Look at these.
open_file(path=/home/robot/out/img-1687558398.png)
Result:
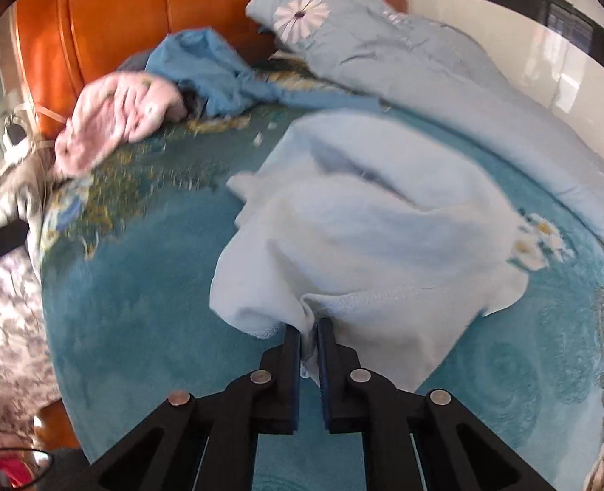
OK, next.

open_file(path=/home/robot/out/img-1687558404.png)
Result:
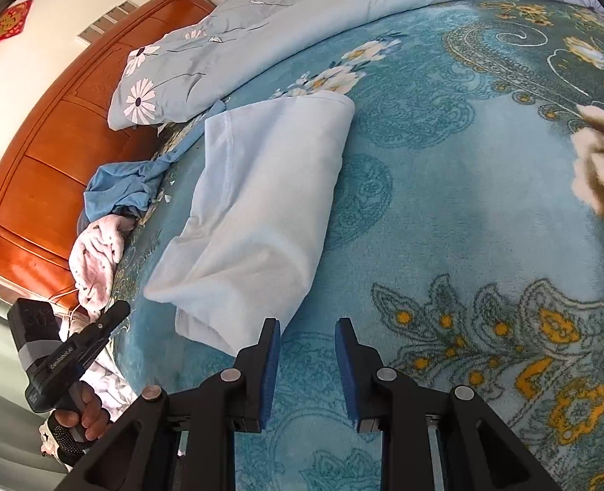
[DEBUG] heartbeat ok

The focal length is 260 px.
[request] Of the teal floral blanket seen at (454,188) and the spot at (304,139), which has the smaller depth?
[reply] teal floral blanket seen at (454,188)
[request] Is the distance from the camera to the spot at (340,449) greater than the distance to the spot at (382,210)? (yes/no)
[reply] No
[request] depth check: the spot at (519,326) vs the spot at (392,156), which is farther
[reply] spot at (392,156)
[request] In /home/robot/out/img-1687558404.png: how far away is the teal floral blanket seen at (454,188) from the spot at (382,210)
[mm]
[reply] 53
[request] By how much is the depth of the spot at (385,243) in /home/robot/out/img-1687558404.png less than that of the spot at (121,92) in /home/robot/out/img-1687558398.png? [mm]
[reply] 148
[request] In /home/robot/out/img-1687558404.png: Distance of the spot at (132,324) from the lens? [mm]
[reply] 364
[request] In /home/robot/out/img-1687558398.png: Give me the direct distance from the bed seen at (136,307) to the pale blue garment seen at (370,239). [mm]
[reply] 184
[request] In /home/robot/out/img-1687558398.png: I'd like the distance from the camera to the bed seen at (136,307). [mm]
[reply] 178
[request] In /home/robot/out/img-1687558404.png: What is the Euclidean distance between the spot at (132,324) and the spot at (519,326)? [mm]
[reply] 495
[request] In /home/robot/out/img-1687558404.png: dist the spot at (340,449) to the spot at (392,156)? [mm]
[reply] 211
